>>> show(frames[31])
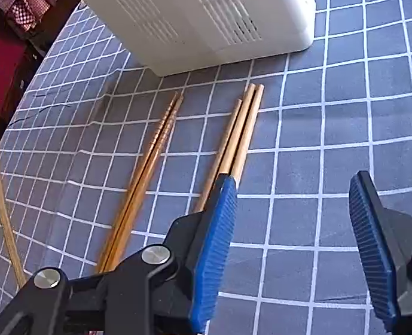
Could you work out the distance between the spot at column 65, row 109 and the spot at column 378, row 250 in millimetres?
~329 mm.
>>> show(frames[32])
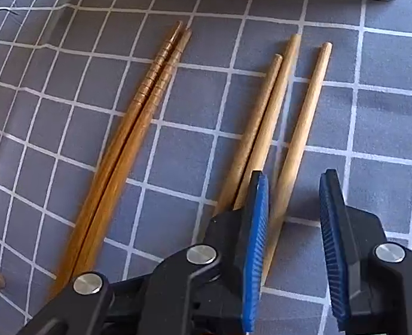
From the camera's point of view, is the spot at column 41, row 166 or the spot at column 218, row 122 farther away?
The spot at column 41, row 166.
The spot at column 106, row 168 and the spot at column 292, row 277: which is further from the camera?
The spot at column 106, row 168.
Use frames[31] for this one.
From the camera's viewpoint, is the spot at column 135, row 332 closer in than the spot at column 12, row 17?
Yes.
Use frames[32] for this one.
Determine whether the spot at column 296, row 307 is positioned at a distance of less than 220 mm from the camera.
Yes.
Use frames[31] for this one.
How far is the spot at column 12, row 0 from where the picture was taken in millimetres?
~1103 mm.
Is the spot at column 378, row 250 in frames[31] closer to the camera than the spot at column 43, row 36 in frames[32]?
Yes.
